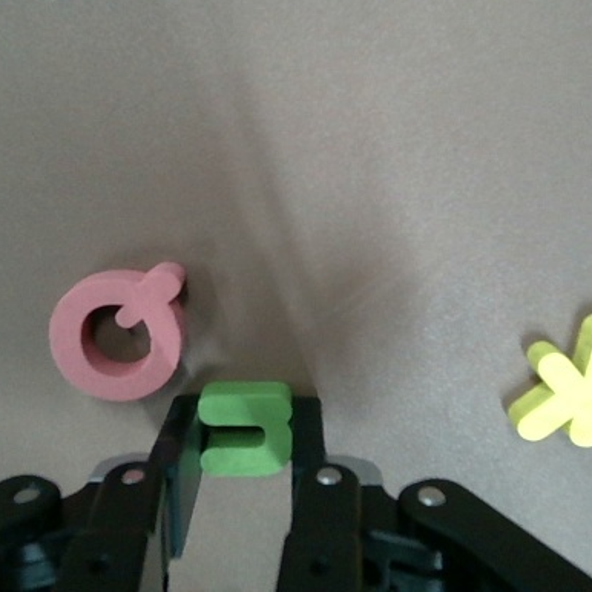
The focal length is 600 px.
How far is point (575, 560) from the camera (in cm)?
16.5
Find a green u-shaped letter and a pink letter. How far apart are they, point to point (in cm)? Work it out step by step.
Green u-shaped letter: pixel (244, 427), depth ~ 15.7 cm
Pink letter: pixel (117, 336), depth ~ 15.2 cm
Gap across the image ~ 4.1 cm
Depth gap = 15.7 - 15.2 = 0.5 cm
Distance = sqrt(gap across the image**2 + depth gap**2) = sqrt(4.1**2 + 0.5**2) = 4.1 cm
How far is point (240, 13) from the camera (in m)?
0.137
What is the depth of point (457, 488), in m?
0.112
